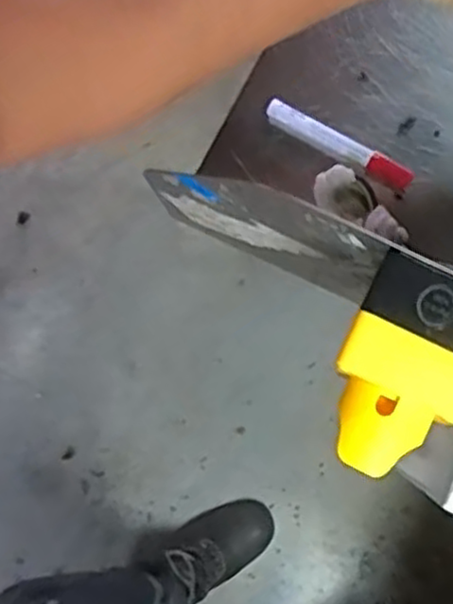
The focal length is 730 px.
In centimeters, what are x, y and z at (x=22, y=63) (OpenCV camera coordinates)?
(-8.6, -10.2, 32.1)

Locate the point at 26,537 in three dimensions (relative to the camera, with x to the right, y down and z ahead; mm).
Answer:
(-364, 434, 1489)

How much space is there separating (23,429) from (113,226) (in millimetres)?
433

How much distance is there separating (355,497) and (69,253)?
759 mm

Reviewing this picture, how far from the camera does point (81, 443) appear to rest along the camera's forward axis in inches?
59.28

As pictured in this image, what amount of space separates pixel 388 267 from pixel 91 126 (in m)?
0.164

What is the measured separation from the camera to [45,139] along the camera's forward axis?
361mm

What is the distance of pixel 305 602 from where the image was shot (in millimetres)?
1412

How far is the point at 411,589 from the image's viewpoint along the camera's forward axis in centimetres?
139.8

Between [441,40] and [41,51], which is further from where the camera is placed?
[441,40]

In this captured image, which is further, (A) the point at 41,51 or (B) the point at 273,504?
(B) the point at 273,504

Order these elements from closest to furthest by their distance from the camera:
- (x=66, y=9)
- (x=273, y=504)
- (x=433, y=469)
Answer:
(x=66, y=9) < (x=433, y=469) < (x=273, y=504)

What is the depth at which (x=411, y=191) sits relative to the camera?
1.930ft

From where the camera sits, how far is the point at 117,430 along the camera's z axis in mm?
1506

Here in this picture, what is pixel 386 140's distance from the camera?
0.593m

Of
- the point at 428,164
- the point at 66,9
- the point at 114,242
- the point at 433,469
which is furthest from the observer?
the point at 114,242

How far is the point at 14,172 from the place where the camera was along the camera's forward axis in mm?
1592

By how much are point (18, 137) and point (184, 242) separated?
1195 mm

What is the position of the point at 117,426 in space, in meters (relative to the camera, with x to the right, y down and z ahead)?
(-0.204, 0.238, 1.507)

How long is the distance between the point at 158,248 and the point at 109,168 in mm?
212

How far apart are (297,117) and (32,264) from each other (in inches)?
42.76

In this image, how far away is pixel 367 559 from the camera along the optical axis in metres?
1.399

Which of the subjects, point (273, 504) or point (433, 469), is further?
point (273, 504)
